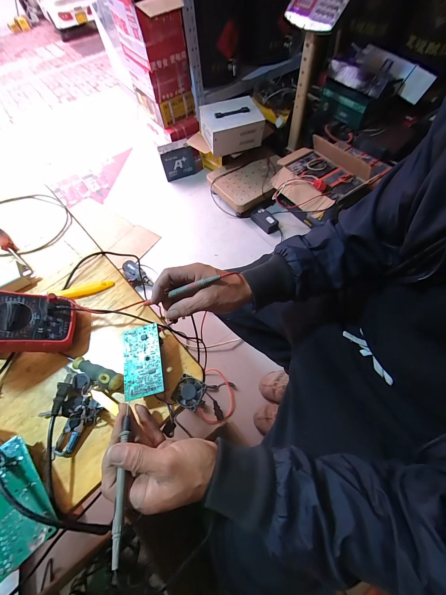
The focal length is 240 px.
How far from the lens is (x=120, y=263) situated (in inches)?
43.82

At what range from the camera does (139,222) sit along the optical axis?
124.9 centimetres

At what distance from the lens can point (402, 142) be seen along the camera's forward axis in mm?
1072

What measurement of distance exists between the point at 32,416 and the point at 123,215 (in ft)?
3.726

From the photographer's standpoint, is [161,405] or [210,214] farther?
[210,214]

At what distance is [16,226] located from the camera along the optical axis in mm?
508

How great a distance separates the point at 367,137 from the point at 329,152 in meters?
0.299

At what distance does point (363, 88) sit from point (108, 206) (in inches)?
52.61

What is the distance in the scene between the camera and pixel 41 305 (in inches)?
14.26

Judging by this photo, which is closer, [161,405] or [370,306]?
[161,405]

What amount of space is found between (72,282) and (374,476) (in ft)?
1.773

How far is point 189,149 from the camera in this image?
1.271 metres

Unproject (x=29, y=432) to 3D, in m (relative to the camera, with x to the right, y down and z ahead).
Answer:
(-0.269, 0.187, 0.329)

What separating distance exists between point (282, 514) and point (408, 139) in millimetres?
1469

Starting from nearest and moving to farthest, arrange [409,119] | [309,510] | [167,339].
[309,510]
[167,339]
[409,119]

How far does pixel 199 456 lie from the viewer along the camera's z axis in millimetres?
258

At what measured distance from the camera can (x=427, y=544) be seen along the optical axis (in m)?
0.215

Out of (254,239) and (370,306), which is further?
(254,239)

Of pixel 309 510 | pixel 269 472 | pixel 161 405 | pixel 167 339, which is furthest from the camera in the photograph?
pixel 167 339

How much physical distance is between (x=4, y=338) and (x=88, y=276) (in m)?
0.167

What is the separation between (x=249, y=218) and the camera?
1197mm

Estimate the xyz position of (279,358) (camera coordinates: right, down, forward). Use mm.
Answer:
(161, 173, 676)

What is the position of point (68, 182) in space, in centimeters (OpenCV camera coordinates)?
(-92.0, -68.9, 141.2)
